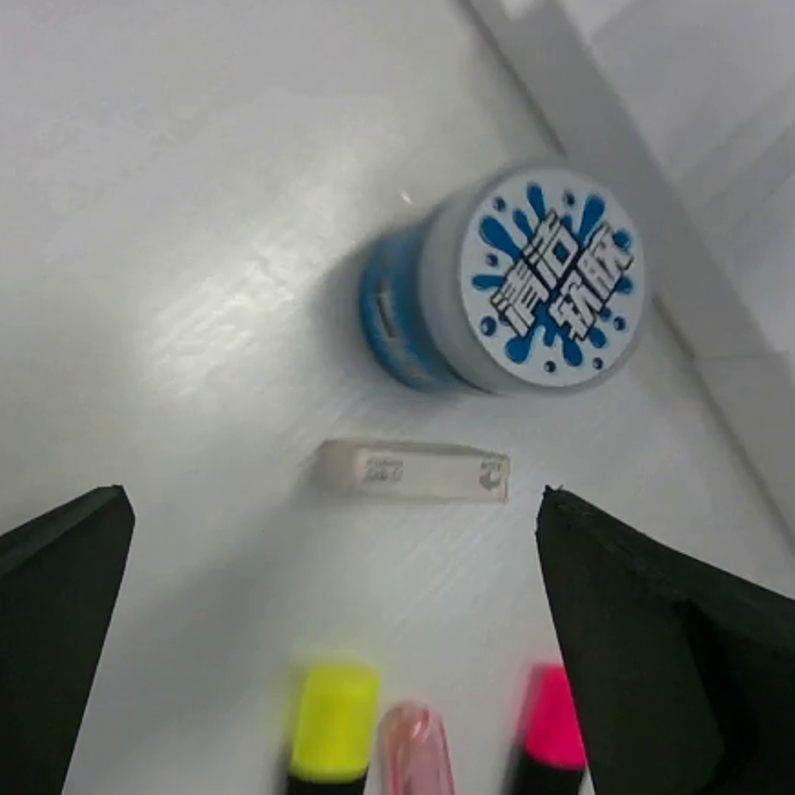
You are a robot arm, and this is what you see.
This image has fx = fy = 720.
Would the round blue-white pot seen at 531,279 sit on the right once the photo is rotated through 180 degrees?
No.
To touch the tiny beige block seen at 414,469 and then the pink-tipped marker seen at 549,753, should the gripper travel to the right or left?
Right.
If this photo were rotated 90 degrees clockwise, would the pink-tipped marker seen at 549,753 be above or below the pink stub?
Below.
